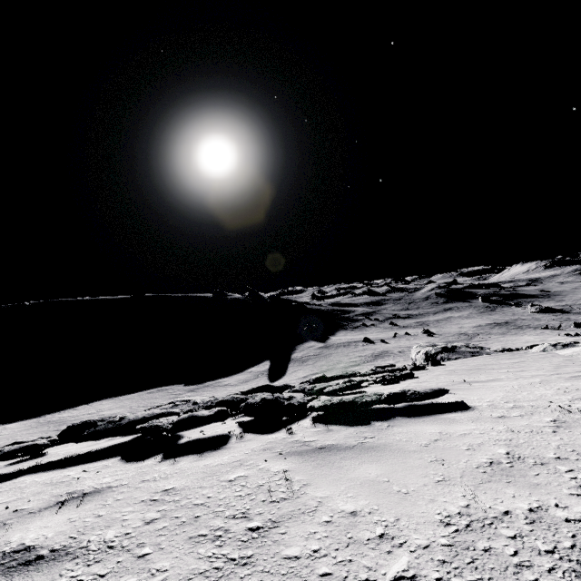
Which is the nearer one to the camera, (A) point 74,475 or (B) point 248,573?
(B) point 248,573

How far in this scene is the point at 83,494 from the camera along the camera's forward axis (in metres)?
2.75

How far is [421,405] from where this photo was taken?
15.6ft

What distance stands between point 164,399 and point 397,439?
48.3 metres

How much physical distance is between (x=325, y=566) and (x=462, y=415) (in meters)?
3.26

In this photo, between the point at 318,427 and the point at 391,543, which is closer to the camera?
the point at 391,543

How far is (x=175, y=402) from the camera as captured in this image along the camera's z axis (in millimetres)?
8227

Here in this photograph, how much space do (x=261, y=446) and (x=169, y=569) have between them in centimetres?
200

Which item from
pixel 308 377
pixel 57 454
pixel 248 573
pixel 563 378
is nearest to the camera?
pixel 248 573

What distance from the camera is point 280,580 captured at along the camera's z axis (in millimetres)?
1394

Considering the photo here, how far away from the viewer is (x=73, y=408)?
4719cm

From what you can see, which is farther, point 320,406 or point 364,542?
point 320,406

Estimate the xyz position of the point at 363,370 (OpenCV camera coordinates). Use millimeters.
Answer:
(10125, 11132, 40250)

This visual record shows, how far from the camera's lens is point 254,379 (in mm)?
51312

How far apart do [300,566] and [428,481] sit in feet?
3.98

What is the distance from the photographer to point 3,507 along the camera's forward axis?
2760 mm

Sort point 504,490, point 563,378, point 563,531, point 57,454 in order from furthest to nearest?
point 563,378 > point 57,454 > point 504,490 > point 563,531

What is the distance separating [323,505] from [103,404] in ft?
185

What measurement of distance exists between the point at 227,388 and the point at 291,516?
49335 millimetres

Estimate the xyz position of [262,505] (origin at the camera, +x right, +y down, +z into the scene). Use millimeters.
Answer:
(-197, 1530, 2070)

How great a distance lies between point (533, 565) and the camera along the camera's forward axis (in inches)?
53.8

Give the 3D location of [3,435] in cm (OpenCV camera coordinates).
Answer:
(-3629, 1829, 3669)

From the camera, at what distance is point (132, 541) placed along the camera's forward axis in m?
1.79
